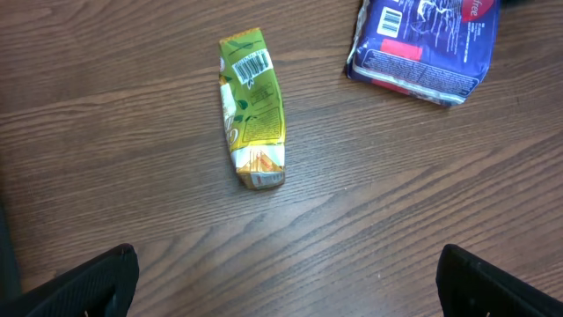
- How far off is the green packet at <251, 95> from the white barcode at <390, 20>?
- Looks like 6.3 inches.
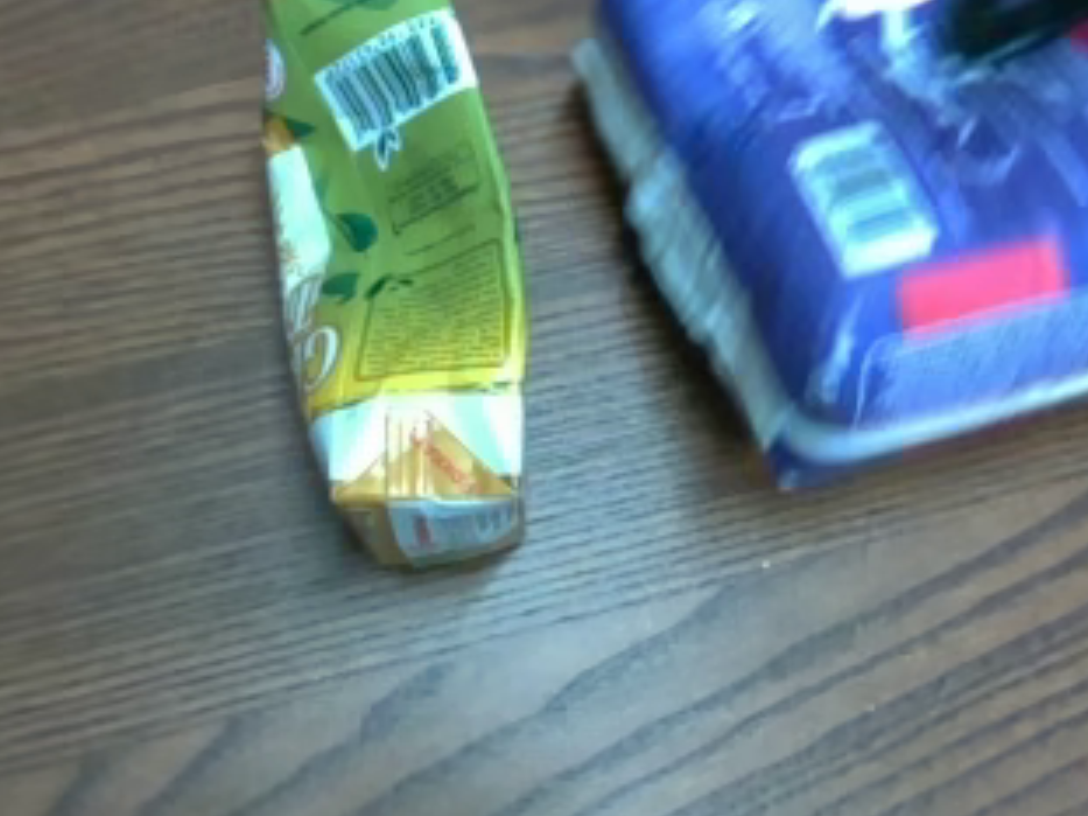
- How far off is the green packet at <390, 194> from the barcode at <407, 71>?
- Looks like 1.0 inches.
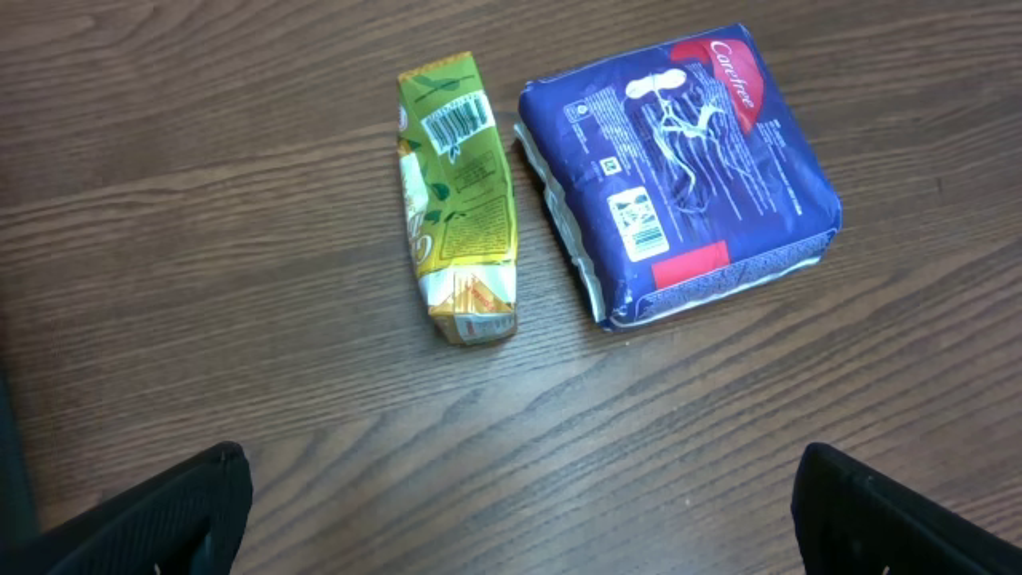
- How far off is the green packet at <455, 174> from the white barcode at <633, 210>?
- Looks like 3.3 inches.
